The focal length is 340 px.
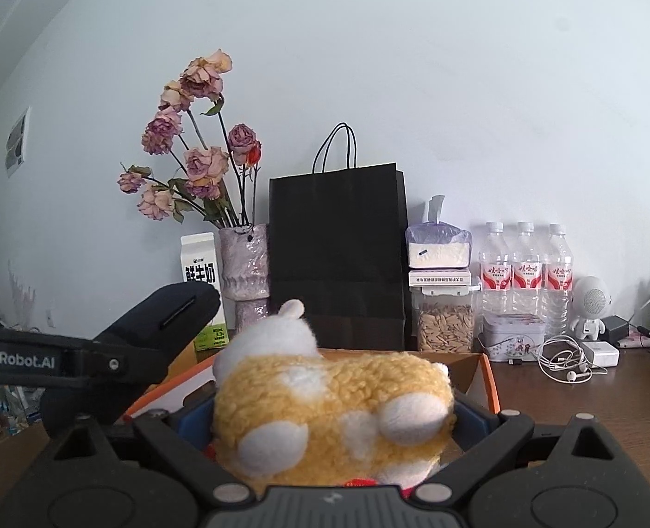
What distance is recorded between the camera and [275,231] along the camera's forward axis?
65.0 cm

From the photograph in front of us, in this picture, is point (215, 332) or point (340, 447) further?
point (215, 332)

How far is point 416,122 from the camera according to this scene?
0.63 metres

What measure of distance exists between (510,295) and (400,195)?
0.885ft

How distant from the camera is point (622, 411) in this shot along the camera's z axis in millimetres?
277

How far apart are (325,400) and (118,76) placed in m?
1.33

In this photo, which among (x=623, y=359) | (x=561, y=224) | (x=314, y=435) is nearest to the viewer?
(x=314, y=435)

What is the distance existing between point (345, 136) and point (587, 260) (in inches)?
21.68

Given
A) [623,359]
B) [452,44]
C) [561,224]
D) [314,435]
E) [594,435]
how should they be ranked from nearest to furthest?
[594,435]
[314,435]
[623,359]
[561,224]
[452,44]

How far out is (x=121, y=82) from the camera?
3.047 ft

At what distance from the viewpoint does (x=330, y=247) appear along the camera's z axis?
61.3 centimetres

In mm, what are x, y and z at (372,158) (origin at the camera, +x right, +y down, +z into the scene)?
(95, -216, 673)

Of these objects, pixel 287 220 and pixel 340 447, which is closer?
pixel 340 447

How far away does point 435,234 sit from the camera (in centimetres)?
51.9

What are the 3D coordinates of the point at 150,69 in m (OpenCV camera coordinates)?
(-0.556, -0.647, 0.876)

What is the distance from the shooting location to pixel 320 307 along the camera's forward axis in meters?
0.63

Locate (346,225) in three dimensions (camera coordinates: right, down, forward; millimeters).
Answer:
(38, -67, 599)

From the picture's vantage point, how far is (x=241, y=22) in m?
0.74

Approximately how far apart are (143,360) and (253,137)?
501mm

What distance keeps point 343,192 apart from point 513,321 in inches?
14.34

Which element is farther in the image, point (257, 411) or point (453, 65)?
point (453, 65)

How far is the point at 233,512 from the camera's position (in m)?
0.04

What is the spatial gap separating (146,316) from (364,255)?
44.4 cm
